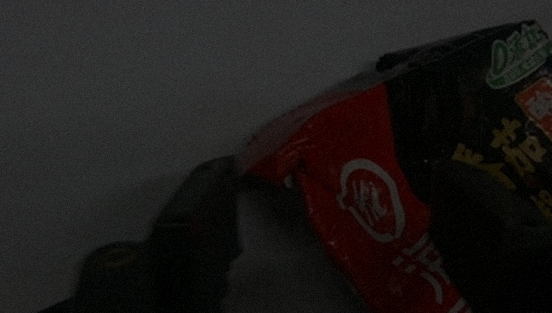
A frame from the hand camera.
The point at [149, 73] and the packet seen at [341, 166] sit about 3.1 inches from each other.
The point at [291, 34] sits 6.6 inches from the camera.
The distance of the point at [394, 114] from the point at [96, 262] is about 3.7 inches.
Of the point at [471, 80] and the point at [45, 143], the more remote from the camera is the point at [471, 80].
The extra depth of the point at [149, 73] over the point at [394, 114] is 0.8 inches.
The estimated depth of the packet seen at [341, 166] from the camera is 4.3 inches.
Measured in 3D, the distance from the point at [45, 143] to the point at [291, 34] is 4.0 inches.
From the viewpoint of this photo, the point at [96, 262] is 2.6 inches away.
